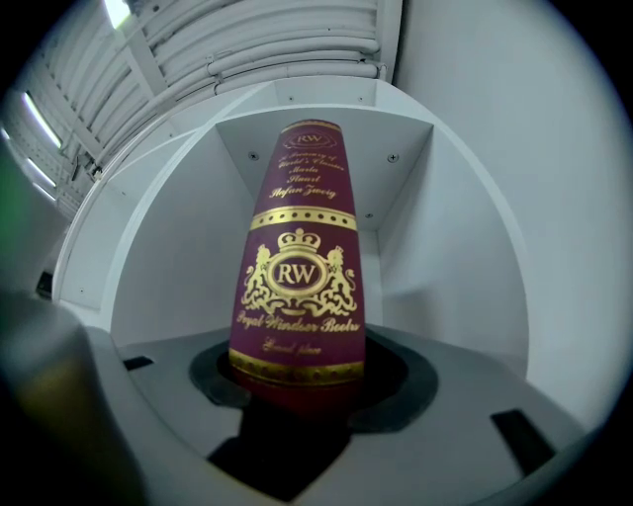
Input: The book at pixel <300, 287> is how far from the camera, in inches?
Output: Approx. 2.7 inches
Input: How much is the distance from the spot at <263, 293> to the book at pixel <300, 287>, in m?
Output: Approx. 0.018 metres
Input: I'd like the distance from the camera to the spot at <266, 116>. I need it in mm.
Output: Approx. 126 millimetres
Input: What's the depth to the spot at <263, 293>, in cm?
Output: Approx. 6.7 centimetres
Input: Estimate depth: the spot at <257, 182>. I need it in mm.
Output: Approx. 217 millimetres
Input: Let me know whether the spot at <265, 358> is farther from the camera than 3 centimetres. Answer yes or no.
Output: Yes
